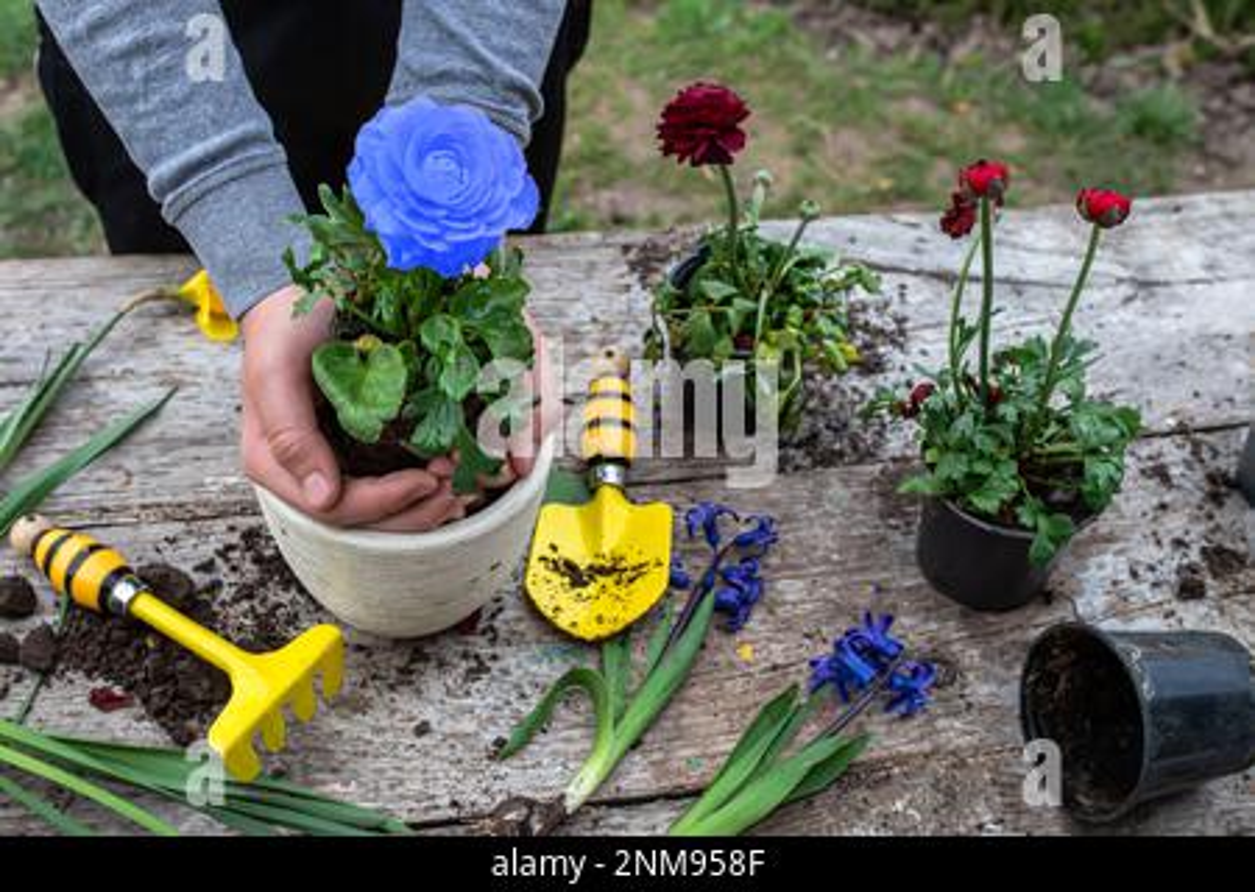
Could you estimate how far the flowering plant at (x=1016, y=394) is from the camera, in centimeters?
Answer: I'd estimate 129.8 centimeters.
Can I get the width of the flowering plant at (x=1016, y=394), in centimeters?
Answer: It's about 16.5 centimeters across.
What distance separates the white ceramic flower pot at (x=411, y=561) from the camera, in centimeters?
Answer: Looks like 120.0 centimeters.
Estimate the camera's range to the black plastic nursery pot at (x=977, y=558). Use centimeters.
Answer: Somewhere near 129.4 centimeters.
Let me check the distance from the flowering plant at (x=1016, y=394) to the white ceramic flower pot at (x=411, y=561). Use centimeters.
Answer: Estimated: 40.0 centimeters.
